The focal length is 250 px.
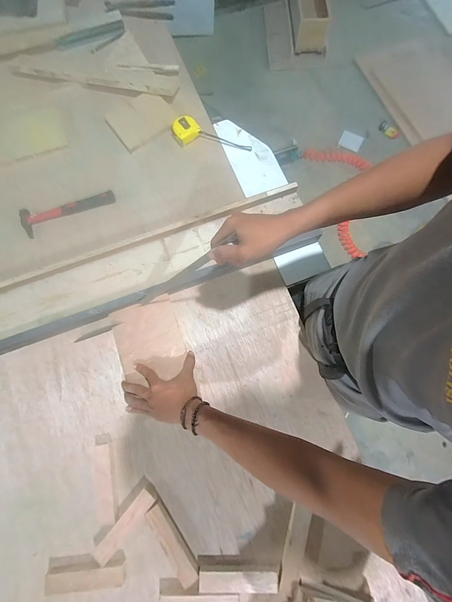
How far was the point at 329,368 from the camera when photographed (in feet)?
1.45

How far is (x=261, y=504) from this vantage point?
505 millimetres

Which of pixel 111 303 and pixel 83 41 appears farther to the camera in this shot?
pixel 83 41

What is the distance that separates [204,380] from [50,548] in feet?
1.43

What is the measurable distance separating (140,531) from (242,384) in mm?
341

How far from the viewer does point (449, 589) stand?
0.18 m

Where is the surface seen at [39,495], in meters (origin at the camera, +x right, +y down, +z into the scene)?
(-0.378, 0.394, 0.515)

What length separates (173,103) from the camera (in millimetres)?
754

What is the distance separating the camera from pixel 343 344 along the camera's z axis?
1.328ft

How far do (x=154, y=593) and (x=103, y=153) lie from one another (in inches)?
40.55

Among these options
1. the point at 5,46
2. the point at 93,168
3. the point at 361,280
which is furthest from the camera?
the point at 5,46

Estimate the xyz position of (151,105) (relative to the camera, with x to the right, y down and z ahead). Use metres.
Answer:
(-0.219, -0.578, 0.749)

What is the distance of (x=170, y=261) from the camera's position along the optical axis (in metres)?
0.61

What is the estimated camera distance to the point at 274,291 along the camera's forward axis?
60.8 cm

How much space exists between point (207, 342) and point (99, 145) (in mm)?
654

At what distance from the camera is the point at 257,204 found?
633 mm

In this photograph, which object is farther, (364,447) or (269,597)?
(364,447)

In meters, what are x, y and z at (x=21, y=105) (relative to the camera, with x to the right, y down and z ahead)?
(-0.628, -0.600, 0.780)

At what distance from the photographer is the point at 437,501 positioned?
20.4cm

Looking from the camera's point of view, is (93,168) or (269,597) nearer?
(269,597)

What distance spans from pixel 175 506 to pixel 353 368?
0.44m

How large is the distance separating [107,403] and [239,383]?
11.55 inches

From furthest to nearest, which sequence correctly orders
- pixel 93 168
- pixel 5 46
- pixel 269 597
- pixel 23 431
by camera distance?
1. pixel 5 46
2. pixel 93 168
3. pixel 23 431
4. pixel 269 597
